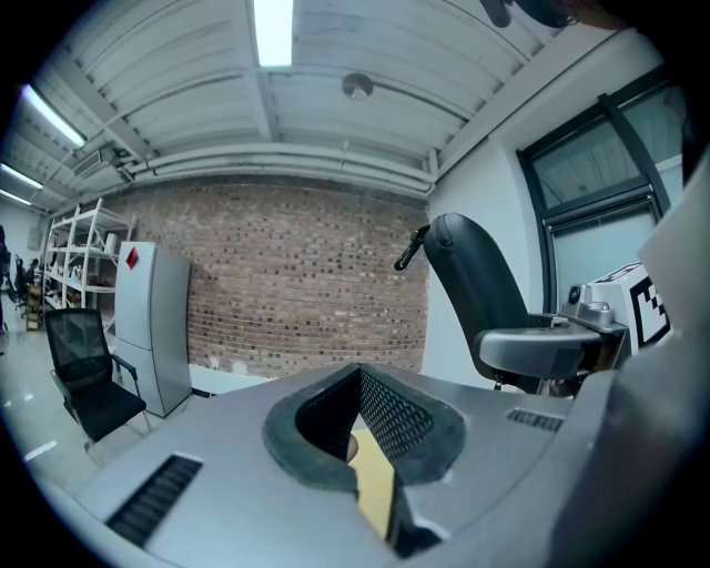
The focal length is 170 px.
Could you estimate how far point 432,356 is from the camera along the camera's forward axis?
5.401 ft

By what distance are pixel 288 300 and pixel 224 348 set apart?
33.10 inches

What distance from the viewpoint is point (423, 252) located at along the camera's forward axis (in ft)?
6.110

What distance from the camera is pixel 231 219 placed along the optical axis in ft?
4.674

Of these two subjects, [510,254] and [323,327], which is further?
[323,327]

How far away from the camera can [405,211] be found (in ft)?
6.084

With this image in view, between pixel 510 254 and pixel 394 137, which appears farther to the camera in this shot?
pixel 394 137

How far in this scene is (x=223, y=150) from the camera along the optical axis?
1048mm

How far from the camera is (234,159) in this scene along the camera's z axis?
1.188 metres

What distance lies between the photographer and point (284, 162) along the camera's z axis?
1313 millimetres

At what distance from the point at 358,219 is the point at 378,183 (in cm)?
45.3

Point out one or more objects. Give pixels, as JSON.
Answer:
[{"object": "glasses case", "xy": [472, 279]}]

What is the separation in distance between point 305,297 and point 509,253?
169.8cm

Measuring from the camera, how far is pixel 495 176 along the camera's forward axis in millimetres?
965

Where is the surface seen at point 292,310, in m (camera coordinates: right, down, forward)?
(-0.612, 0.274, 1.517)

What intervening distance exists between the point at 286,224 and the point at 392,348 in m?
1.690

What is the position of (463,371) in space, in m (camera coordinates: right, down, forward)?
(0.912, 0.774, 1.198)
